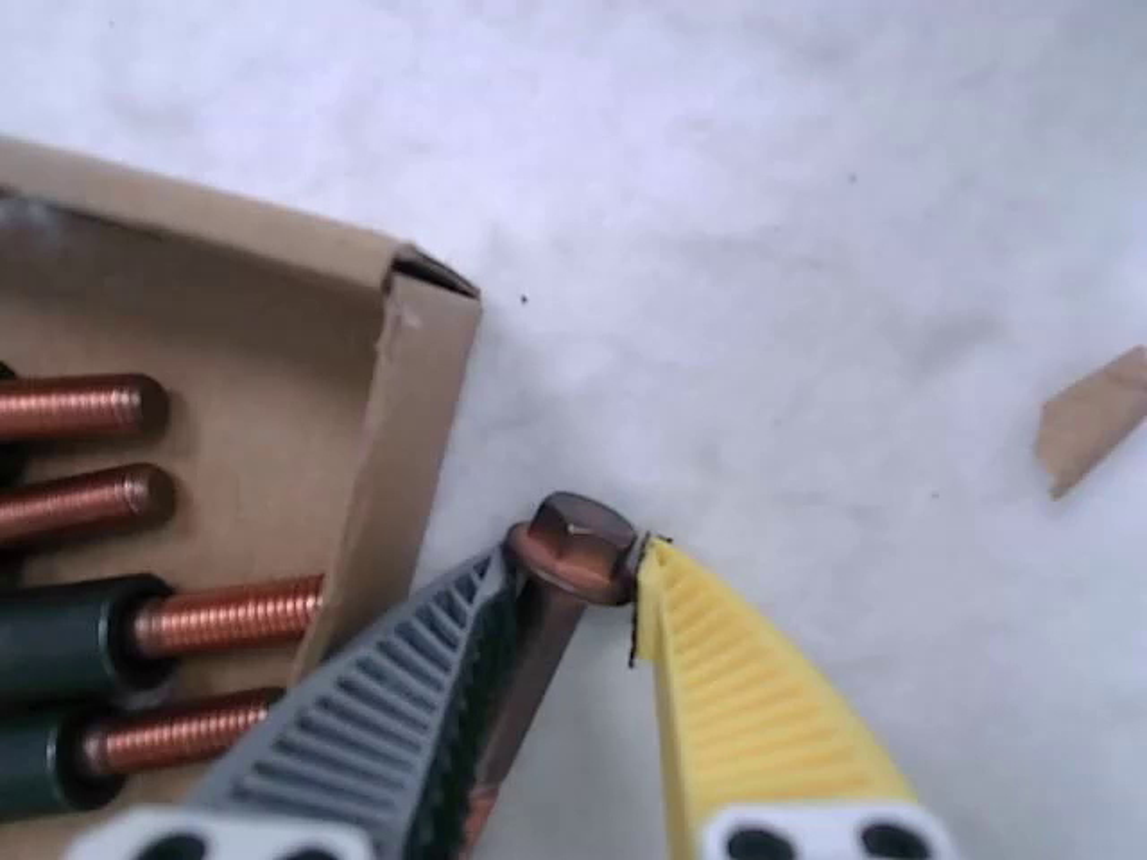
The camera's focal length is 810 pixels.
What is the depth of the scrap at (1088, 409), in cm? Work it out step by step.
True size ≈ 1.3 cm
Opposite edges: (1066, 385), (1119, 443)
Size in pixels = sqrt((1119 - 1066)^2 + (443 - 385)^2) = 79 px
Distance = focal length * true size / size in pixels = 810 * 1.3 / 79 = 13.3 cm
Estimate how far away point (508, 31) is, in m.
0.13
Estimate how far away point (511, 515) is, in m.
0.15
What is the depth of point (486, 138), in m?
0.14
